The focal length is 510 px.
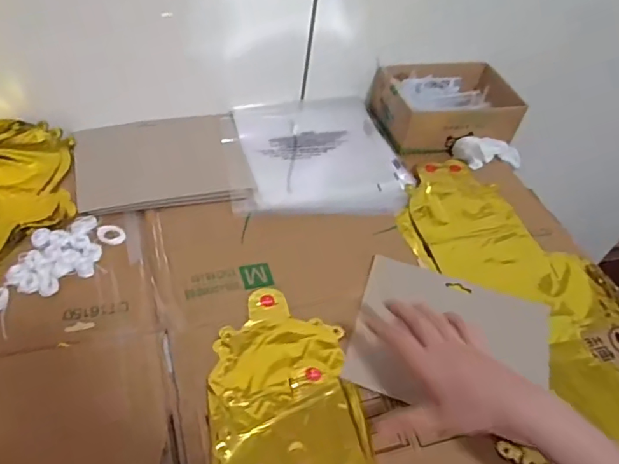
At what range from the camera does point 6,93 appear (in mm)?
628

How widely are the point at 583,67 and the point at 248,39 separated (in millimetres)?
830

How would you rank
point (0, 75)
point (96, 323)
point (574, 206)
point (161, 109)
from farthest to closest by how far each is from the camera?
1. point (574, 206)
2. point (161, 109)
3. point (0, 75)
4. point (96, 323)

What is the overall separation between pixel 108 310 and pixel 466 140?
529mm

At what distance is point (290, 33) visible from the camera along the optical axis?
0.726m

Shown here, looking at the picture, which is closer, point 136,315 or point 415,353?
point 415,353

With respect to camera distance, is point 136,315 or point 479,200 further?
point 479,200

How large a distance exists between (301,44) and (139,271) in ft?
1.326

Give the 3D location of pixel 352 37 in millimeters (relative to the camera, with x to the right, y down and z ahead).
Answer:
(61, -286, 752)

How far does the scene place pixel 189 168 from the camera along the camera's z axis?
0.785 m

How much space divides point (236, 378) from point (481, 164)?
47.3 centimetres

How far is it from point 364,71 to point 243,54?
0.185 meters

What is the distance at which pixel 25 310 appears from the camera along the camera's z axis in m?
0.489

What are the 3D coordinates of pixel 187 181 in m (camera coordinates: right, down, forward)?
(-0.192, -0.080, 0.791)

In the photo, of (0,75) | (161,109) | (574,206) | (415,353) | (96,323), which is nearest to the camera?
(415,353)

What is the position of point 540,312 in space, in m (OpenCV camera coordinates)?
(0.271, 0.095, 0.622)

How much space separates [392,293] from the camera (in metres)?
0.557

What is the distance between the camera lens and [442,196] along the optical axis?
0.678 meters

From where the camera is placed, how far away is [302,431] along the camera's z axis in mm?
456

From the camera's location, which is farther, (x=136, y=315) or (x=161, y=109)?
(x=161, y=109)

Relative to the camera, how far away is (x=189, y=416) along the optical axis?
0.450 meters

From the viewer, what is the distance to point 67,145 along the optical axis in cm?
65.2

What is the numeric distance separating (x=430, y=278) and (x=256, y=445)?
10.62 inches
